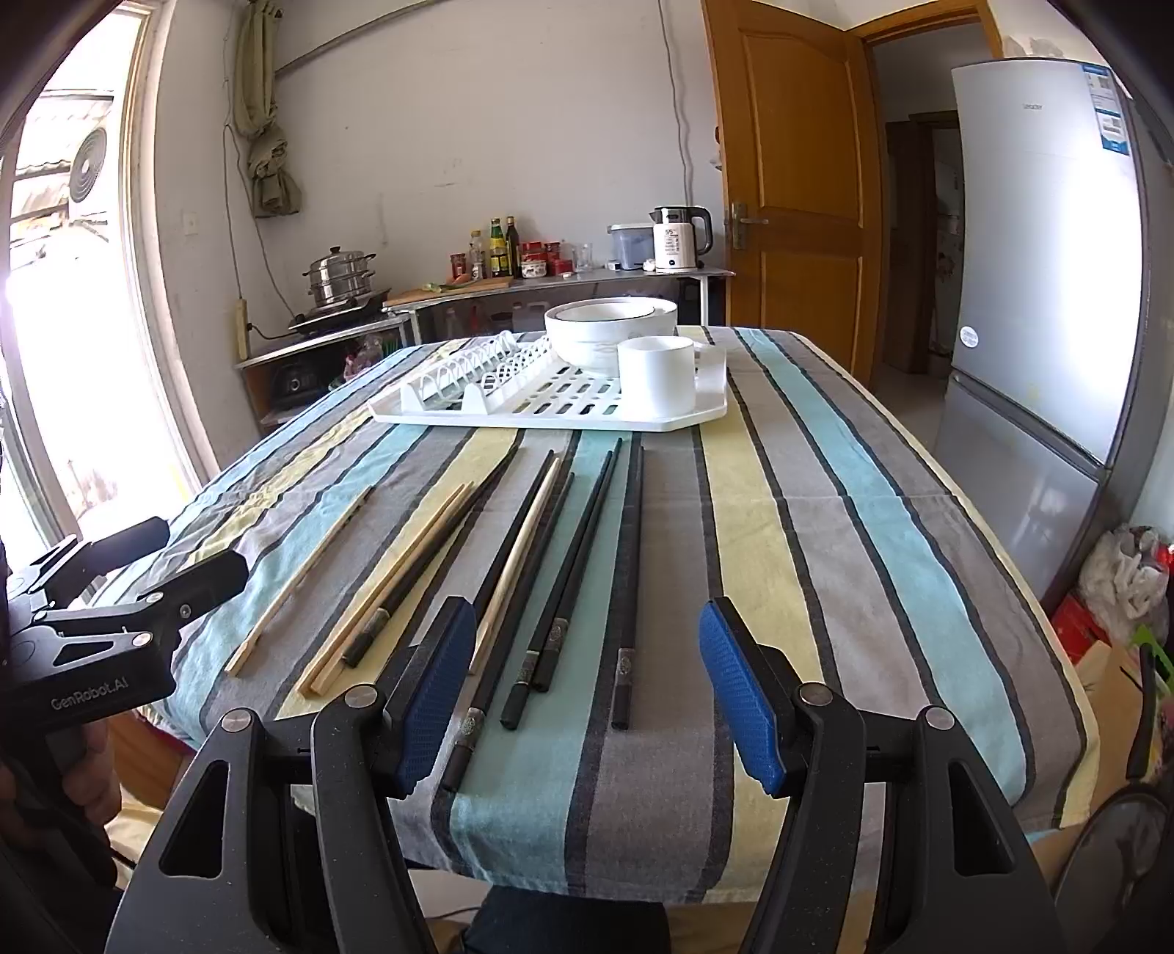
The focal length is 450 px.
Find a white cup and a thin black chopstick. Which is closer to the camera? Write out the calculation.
White cup: at (658, 385), depth ~ 37.1 cm
Thin black chopstick: at (470, 726), depth ~ 16.3 cm
Comparison: 16.3 < 37.1
Closer to the camera: thin black chopstick
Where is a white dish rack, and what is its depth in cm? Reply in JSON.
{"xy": [507, 389], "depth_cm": 46.8}
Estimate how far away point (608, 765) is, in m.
0.151
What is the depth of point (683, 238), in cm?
131.6
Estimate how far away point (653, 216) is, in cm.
134.3
